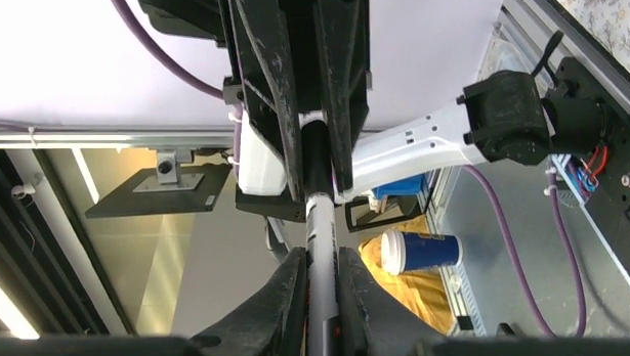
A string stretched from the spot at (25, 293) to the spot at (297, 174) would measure 3.34 m.
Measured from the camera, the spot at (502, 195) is 0.70 m away.
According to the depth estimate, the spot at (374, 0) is 0.69 m from the camera.
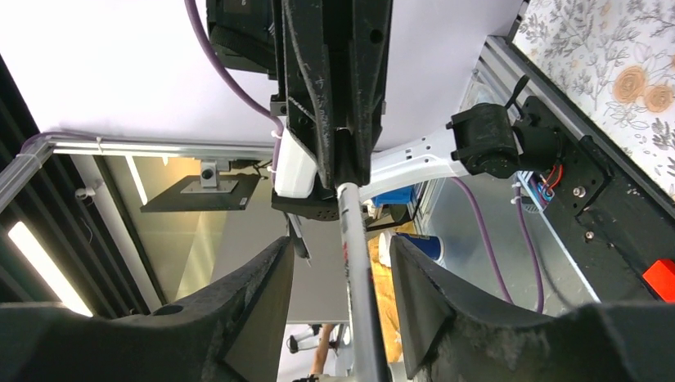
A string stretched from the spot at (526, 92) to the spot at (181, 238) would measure 3.38 m.
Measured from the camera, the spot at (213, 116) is 0.78 m away.
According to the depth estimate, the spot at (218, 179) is 0.85 m from the camera.
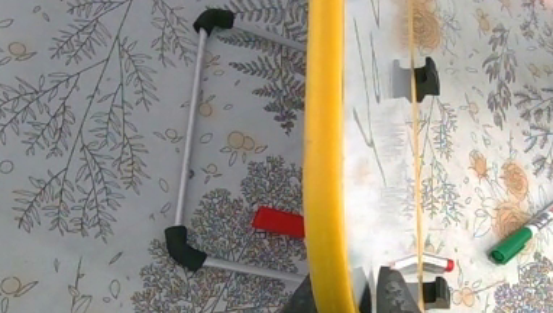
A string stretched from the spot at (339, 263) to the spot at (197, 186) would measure 0.25 m.
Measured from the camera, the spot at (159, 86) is 0.36 m away.
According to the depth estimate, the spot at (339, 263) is 0.10 m from the camera.
